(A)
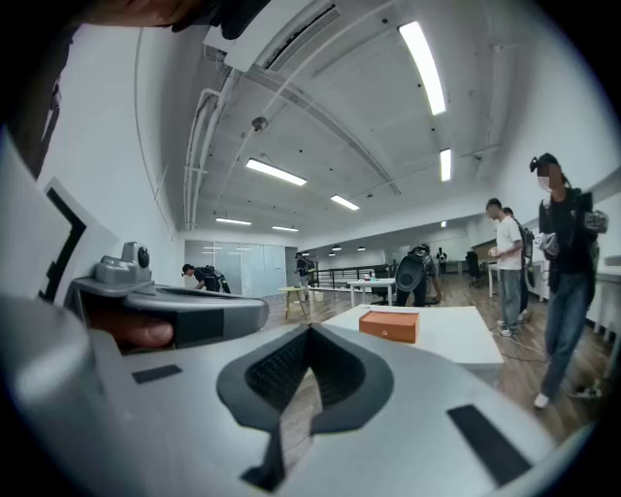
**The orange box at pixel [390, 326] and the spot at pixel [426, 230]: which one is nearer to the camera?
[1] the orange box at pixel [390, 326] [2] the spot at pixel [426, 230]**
[1]

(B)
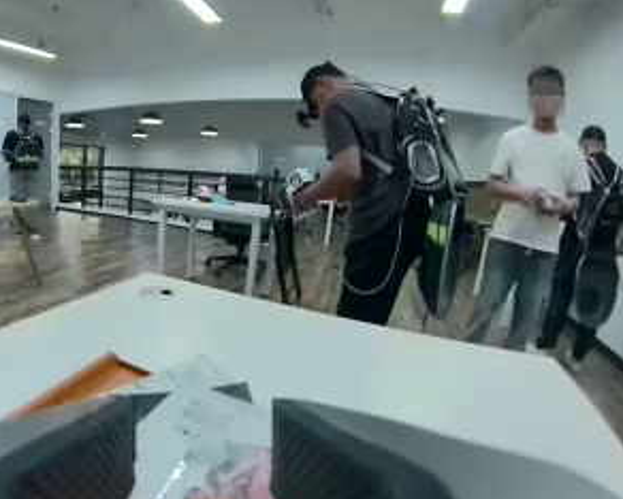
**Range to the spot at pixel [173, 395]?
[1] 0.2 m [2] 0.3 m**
[1]

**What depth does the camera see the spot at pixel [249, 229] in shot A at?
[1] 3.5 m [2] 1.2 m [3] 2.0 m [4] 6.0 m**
[4]

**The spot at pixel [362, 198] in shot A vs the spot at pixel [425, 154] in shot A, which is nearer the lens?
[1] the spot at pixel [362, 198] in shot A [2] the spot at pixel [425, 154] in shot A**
[2]

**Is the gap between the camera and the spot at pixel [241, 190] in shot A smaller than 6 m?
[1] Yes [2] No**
[1]

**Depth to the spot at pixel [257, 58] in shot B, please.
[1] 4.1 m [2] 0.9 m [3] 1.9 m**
[1]

